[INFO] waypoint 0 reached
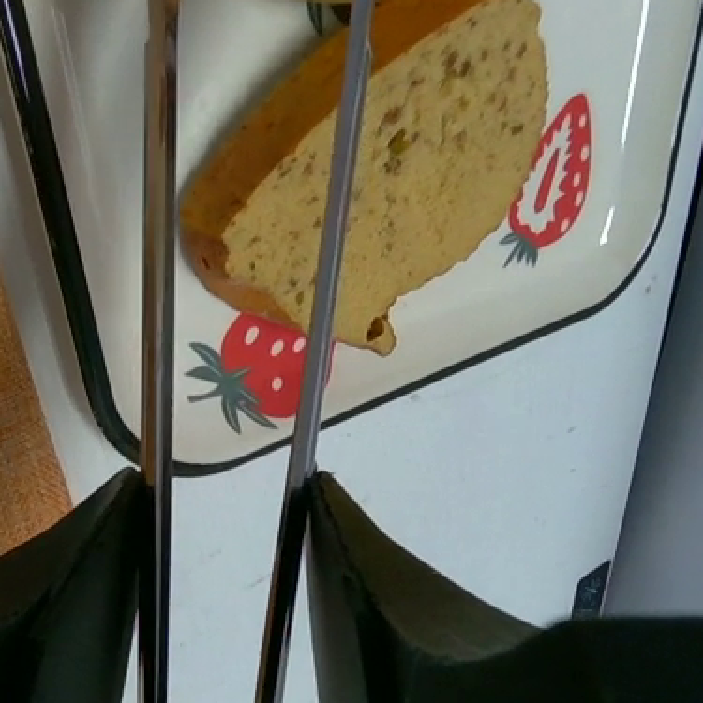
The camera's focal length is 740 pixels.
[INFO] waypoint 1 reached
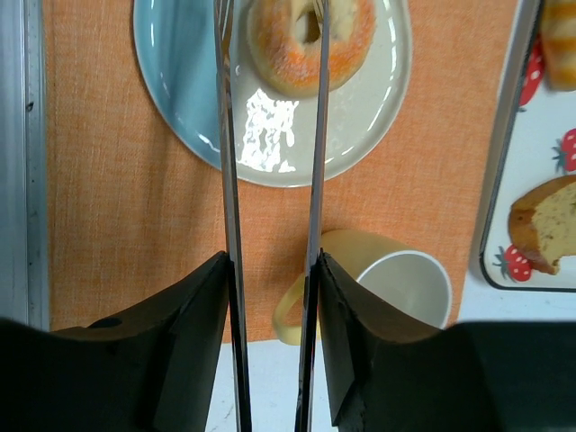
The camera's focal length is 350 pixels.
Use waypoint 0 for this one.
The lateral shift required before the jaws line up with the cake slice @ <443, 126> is 61 mm right.
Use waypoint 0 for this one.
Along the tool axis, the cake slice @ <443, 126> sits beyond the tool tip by 118 mm.
